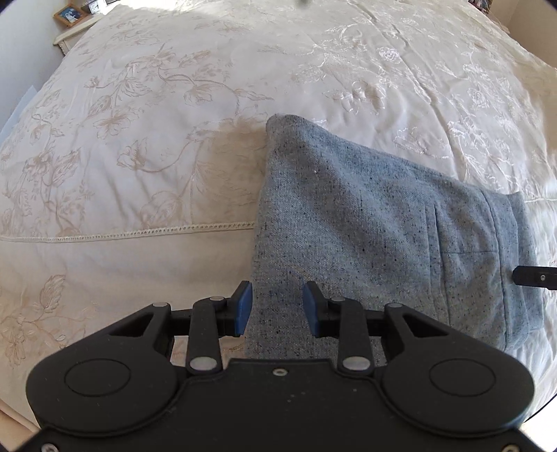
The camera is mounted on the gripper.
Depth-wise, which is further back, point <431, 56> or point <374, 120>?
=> point <431, 56>
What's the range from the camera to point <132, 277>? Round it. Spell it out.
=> twenty-three centimetres
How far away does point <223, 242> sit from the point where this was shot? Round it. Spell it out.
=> twenty-four centimetres
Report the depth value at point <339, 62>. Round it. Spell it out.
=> thirty-six centimetres
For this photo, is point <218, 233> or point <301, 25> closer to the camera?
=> point <218, 233>
